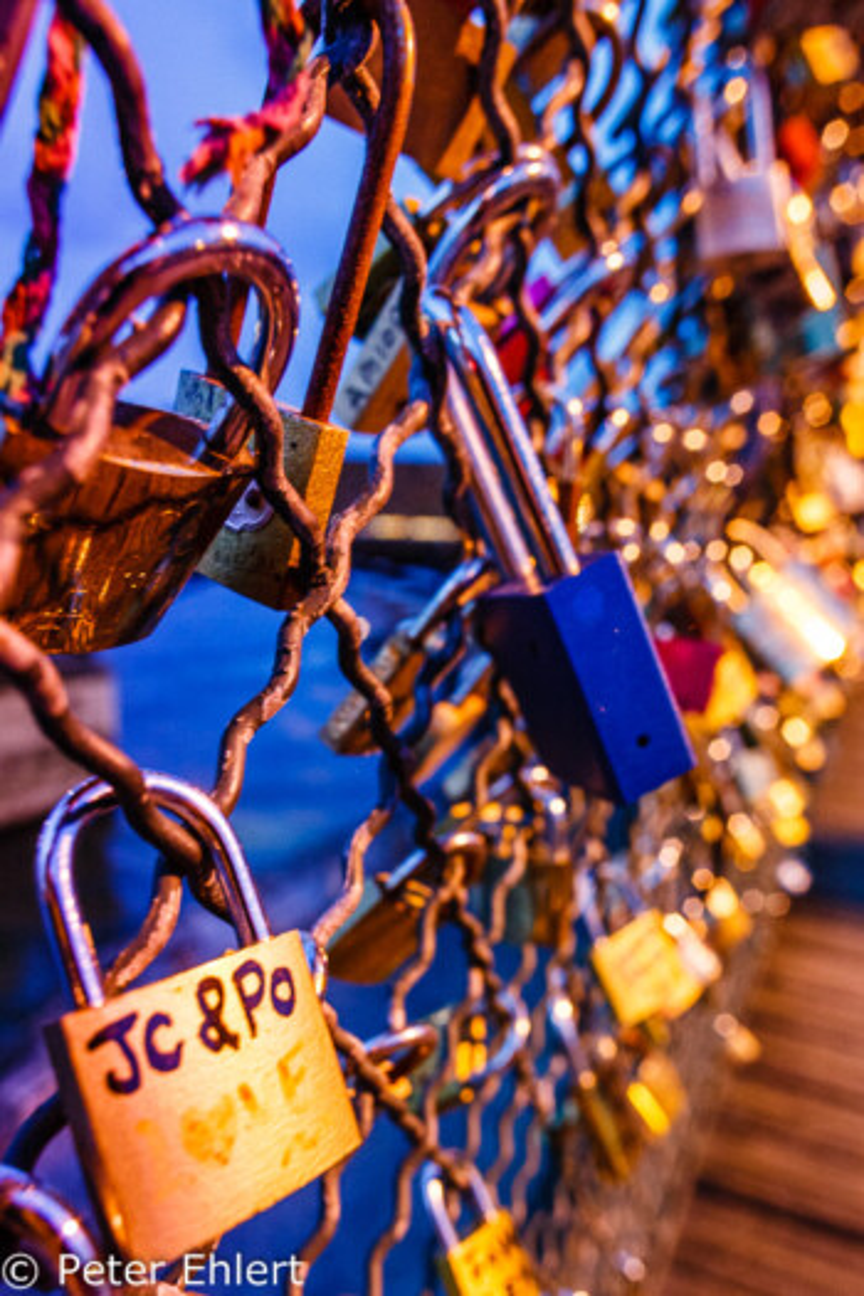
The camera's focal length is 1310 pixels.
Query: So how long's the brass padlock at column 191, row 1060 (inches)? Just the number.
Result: 2
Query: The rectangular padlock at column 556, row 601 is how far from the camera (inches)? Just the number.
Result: 8
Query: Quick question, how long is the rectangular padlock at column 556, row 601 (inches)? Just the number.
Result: 4
